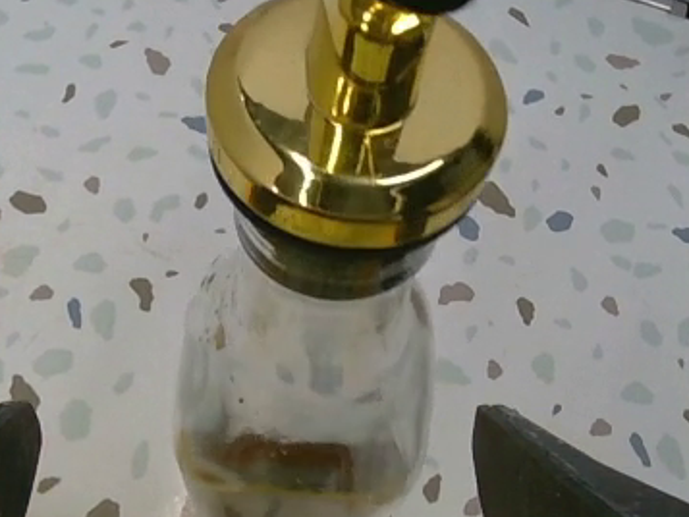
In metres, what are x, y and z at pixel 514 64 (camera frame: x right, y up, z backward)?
(0.102, 0.117, -0.470)

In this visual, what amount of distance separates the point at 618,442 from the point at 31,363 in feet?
0.908

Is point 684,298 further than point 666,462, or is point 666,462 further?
point 684,298

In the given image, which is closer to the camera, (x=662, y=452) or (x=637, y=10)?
(x=662, y=452)

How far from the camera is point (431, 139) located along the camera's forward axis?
0.083m

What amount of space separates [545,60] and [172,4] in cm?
23.0

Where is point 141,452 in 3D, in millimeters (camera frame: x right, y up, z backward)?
(-90, -86, -326)

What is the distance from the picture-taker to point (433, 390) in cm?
35.7

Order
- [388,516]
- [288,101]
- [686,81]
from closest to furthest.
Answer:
[288,101]
[388,516]
[686,81]

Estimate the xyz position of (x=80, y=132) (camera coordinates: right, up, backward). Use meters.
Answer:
(-0.145, 0.069, -0.408)

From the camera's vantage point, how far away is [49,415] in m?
0.329

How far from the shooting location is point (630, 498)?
3.82 inches

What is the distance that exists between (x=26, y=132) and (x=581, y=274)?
307 mm

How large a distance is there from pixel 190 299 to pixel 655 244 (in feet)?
0.816

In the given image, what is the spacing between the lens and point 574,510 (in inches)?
3.91

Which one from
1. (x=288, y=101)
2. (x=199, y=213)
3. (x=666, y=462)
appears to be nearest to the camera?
(x=288, y=101)

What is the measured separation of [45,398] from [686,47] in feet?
1.422

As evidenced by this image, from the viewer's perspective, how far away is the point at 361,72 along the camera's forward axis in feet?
0.248

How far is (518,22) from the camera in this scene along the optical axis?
48.8cm

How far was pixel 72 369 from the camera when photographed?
34.1 centimetres

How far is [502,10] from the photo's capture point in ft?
1.615

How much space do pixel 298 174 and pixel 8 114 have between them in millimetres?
380

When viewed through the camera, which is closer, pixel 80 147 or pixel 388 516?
pixel 388 516
